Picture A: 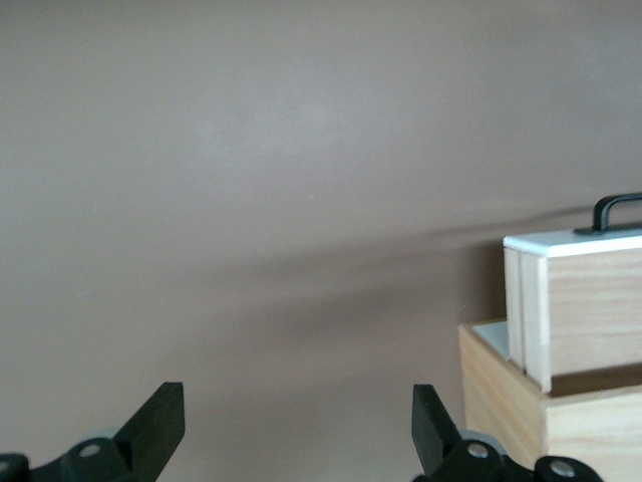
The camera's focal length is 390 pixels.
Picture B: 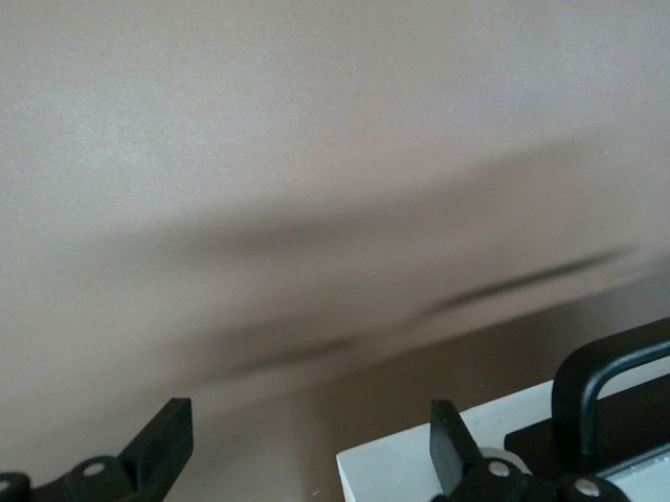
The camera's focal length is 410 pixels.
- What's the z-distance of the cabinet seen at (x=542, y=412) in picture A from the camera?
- 348 mm
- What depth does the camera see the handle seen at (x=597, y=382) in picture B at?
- 140 mm
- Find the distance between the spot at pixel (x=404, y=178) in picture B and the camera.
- 267 mm
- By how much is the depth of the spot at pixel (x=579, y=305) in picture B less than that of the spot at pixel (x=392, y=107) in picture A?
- 156 mm
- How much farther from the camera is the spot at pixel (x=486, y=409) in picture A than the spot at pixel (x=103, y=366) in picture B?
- 242 mm
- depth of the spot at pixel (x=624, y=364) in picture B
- 144 mm
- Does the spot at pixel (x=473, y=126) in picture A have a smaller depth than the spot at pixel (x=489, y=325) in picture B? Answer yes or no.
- No
